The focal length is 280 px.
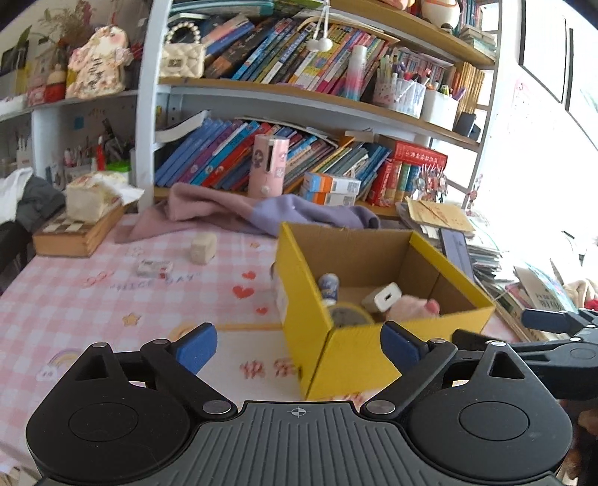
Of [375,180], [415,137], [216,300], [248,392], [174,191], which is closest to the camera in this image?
[248,392]

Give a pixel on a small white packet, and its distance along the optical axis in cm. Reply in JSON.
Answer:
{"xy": [154, 267], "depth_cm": 41.4}

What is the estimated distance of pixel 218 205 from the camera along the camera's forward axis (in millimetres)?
571

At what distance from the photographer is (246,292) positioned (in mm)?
428

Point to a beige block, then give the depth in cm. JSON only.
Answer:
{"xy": [202, 248], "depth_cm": 45.6}

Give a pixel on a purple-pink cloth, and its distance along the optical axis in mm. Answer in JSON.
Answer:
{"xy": [261, 215], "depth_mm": 569}

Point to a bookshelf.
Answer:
(299, 97)

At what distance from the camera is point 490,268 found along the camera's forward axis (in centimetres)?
58.9

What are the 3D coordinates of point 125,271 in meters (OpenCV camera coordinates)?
(-0.297, 0.023, 0.407)

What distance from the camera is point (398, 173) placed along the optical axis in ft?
2.76

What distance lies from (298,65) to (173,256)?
541mm

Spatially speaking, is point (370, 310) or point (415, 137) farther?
point (415, 137)

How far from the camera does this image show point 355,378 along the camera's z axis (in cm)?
27.3

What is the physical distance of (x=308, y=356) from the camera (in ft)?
0.89

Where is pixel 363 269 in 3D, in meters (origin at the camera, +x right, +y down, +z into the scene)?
(0.107, 0.019, 0.471)

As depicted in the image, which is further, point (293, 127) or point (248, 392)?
point (293, 127)

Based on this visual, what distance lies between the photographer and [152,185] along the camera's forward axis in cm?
58.5

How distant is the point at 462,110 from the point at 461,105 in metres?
0.02

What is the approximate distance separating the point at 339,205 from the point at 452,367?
682mm

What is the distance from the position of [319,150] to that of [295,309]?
20.73 inches

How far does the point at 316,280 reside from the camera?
0.46m
